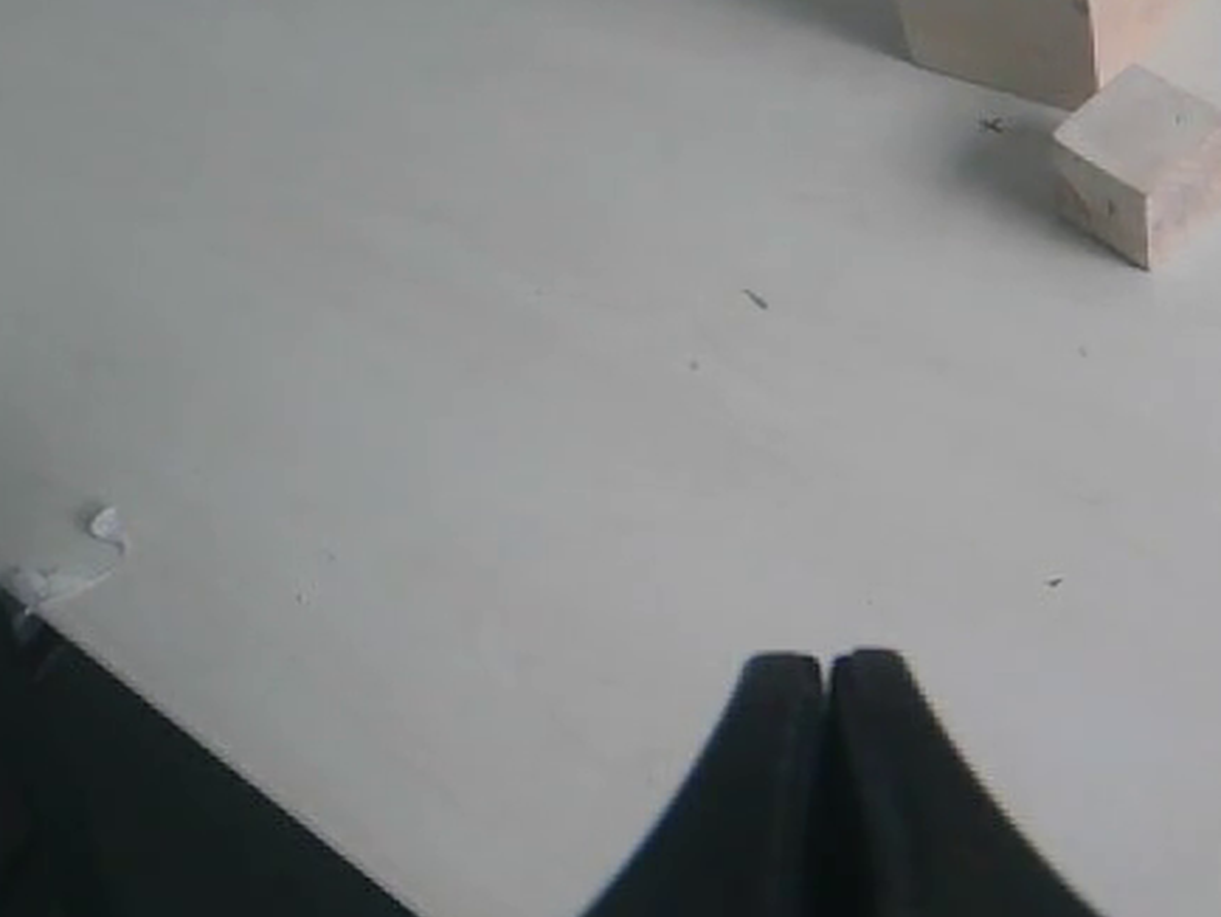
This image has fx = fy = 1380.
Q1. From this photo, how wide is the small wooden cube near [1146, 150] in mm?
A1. 55

